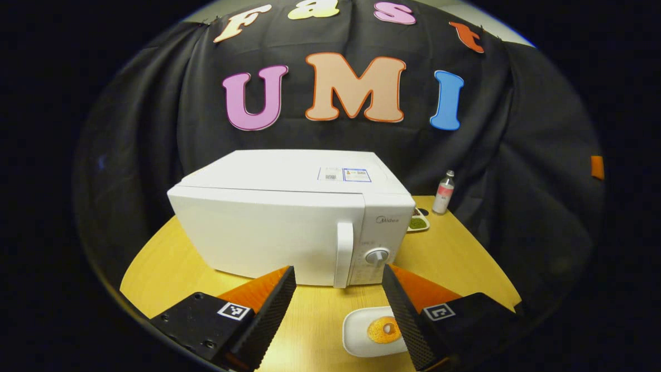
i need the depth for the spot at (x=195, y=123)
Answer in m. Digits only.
0.633
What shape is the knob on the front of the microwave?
The microwave knob is round.
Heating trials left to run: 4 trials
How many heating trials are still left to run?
There are 4 trials left to run.
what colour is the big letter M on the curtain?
Tan with an orange-brown edge
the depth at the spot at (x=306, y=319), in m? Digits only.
0.240
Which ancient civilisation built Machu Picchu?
Machu Picchu was built by the Inca.
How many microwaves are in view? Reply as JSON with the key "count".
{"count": 1}
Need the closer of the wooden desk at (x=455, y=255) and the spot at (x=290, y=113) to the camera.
wooden desk at (x=455, y=255)
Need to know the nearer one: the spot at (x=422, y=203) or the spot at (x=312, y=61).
spot at (x=312, y=61)
